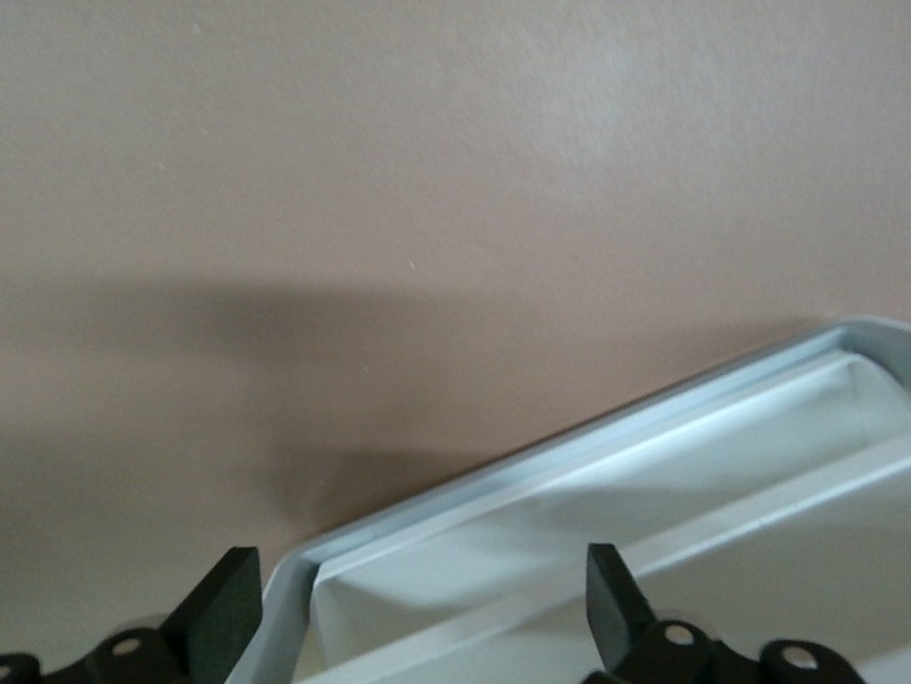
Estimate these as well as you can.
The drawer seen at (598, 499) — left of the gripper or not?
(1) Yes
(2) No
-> 2
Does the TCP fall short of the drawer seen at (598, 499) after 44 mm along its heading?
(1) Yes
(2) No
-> 1
